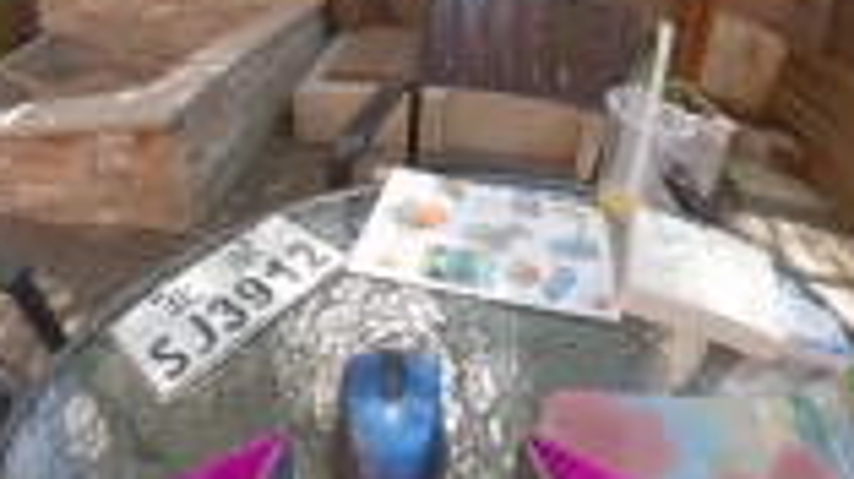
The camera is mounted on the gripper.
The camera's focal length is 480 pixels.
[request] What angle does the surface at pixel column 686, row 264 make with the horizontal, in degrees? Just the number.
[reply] 2
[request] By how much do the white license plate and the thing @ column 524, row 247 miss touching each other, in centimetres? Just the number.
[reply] 1
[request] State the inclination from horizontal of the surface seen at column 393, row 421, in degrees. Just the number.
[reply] 1
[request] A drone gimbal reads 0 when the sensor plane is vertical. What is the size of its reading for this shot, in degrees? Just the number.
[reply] 38
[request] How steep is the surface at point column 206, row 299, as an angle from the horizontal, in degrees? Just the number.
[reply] 1
